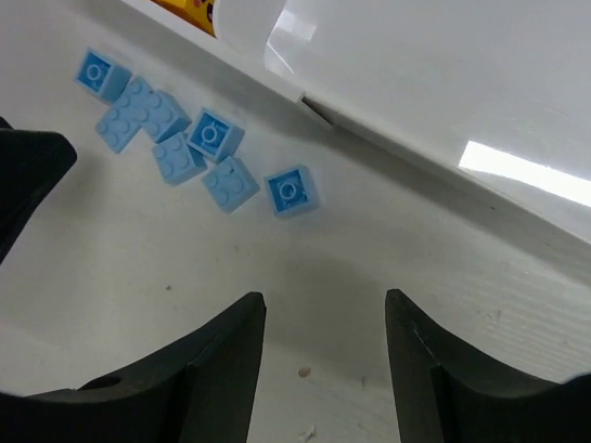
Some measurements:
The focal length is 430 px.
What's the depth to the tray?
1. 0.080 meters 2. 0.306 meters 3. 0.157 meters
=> 3
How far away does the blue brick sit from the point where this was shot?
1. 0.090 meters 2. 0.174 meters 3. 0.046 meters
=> 2
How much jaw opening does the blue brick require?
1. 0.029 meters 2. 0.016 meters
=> 2
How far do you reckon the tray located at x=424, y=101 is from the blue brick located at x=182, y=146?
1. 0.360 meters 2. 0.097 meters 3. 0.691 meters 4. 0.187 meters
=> 2
